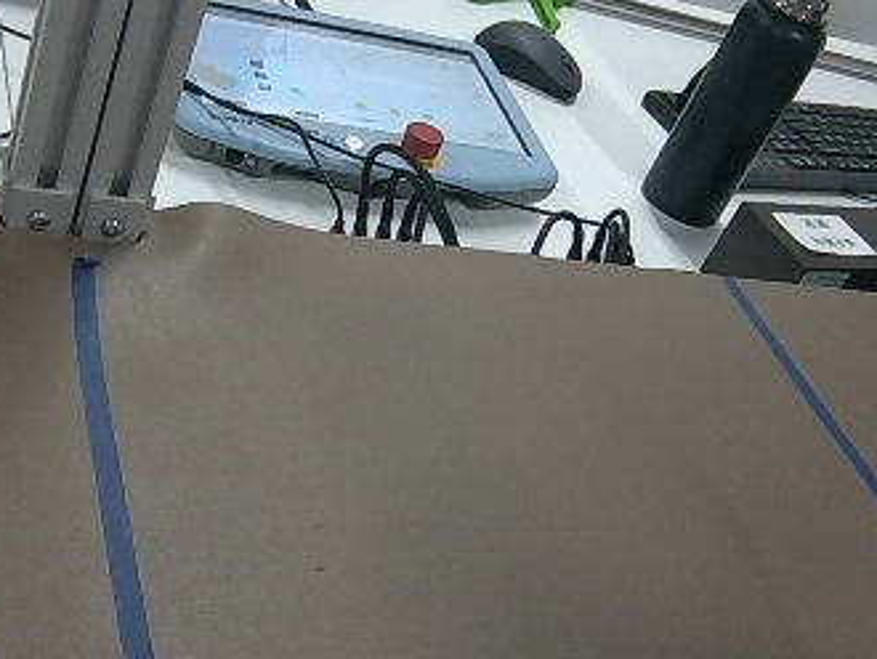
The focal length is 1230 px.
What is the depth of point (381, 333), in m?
0.589
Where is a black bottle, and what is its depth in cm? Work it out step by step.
Location: (774, 38)
Edges: (709, 64), (782, 108)
Size in the image = √((782 - 709)² + (108 - 64)²) = 85 px
Physical size ≈ 6.6 cm
Depth = focal length × physical size / size in the image = 1230 × 6.6 / 85 = 95.5 cm
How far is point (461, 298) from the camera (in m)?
0.637
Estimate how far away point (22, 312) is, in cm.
51.4
